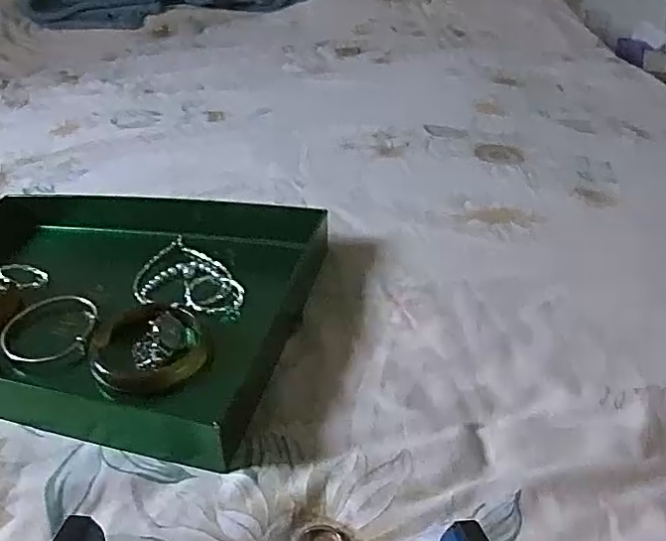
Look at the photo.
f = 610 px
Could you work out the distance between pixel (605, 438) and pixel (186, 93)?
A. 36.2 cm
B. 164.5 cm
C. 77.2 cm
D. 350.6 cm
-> C
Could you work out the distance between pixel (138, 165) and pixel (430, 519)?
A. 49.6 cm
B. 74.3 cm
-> A
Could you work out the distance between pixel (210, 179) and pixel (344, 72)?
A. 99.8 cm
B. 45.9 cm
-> B
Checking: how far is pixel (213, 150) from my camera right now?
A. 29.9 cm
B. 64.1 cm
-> B
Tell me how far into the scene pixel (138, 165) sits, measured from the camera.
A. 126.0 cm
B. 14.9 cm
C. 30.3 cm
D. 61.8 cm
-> D
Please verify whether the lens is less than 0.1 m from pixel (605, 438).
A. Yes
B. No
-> B
